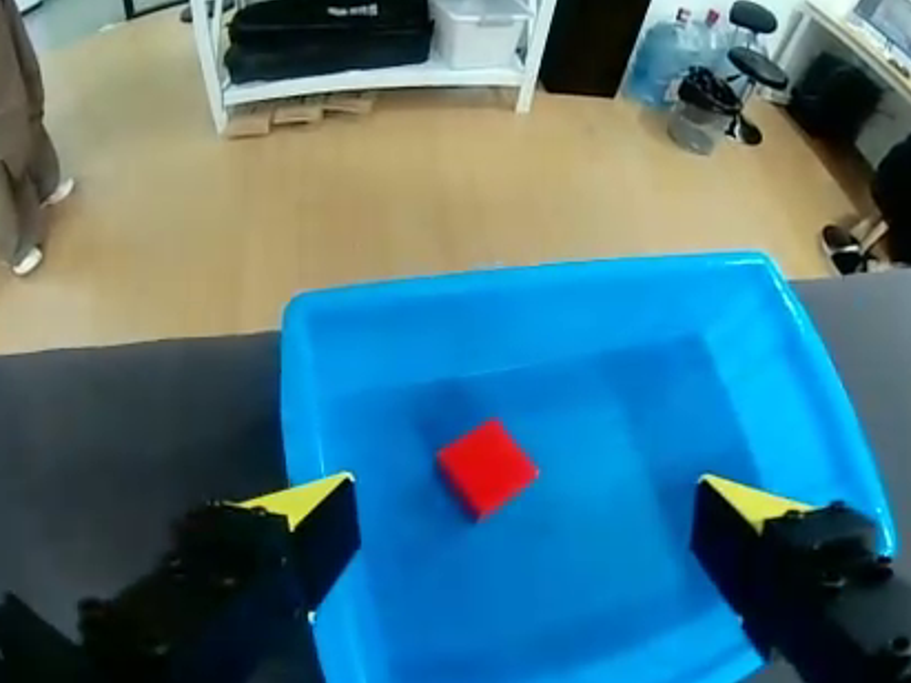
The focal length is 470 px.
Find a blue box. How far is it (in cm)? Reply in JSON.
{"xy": [770, 435], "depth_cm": 21.5}
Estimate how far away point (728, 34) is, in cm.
168.1
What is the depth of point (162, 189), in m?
1.113
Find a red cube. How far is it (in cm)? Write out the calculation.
Pixel: (484, 464)
Edges: (461, 436), (509, 500)
Span in the image = √((509 - 461)² + (500 - 436)²) = 80 px
Physical span ≈ 3.1 cm
Distance from the camera = focal length · physical span / span in the image = 470 · 3.1 / 80 = 18.2 cm
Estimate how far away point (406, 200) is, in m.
1.248
